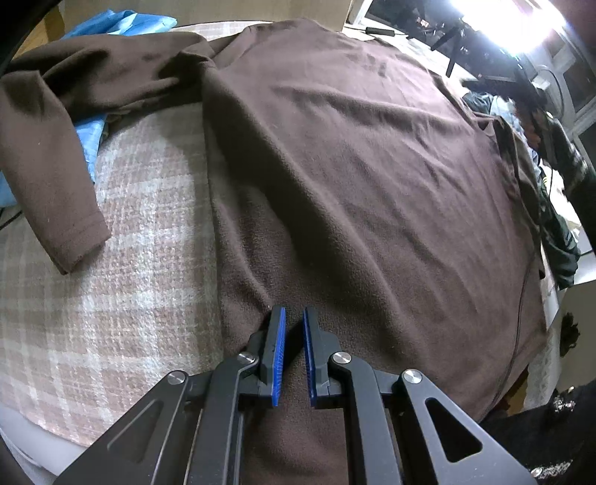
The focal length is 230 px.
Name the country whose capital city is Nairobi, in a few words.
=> Kenya
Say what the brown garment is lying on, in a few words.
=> A pale checked cover
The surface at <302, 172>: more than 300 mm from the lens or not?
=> no
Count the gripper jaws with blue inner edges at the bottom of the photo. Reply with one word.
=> Two
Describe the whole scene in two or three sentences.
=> A brown long-sleeved garment is spread over a surface with a pale checked covering, with one sleeve folded out to the left. A black two-jawed gripper reaches in from the bottom, and some shiny blue material lies at the upper left. At the upper right there is a bright light and dark equipment.
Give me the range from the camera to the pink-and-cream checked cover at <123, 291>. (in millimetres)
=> Close to 104 mm.
